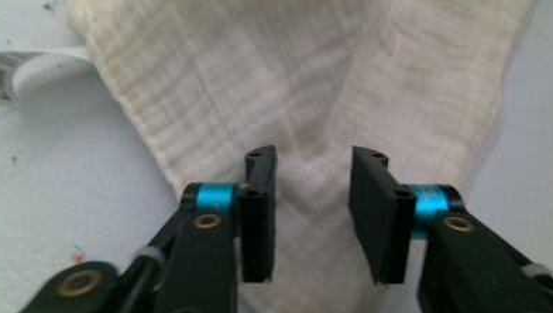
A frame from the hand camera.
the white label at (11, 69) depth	14cm.
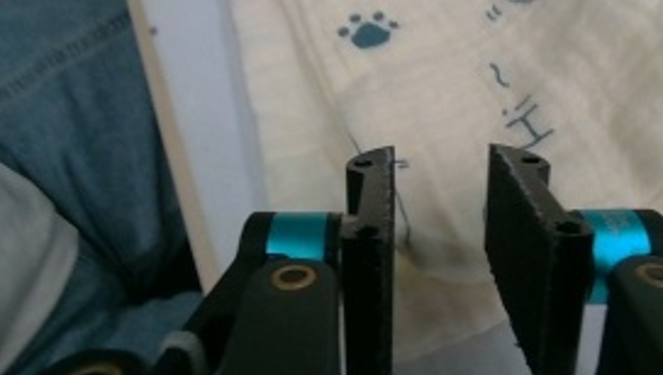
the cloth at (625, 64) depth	13cm.
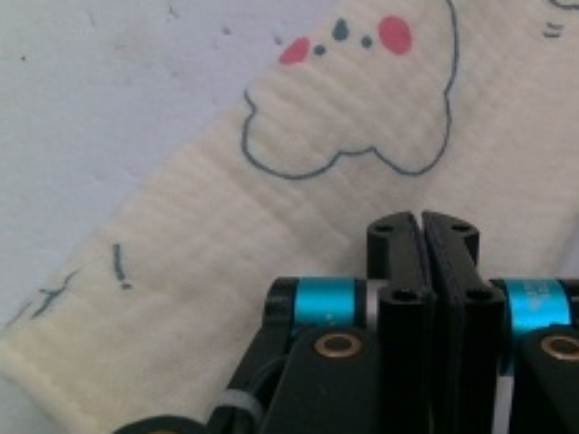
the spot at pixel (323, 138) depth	11cm.
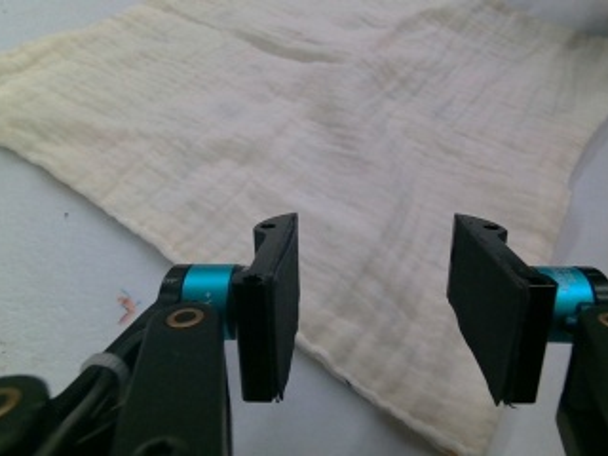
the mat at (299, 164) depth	20cm.
